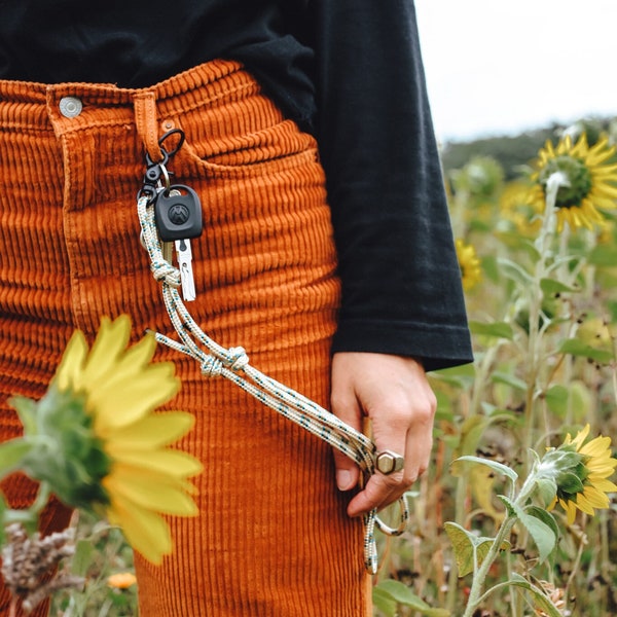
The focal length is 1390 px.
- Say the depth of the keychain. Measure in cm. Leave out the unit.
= 110.1
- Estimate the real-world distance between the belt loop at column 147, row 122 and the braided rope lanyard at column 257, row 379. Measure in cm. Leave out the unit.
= 22.5
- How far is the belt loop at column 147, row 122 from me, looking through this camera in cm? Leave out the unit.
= 111.6
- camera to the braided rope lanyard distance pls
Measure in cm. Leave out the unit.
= 113.4
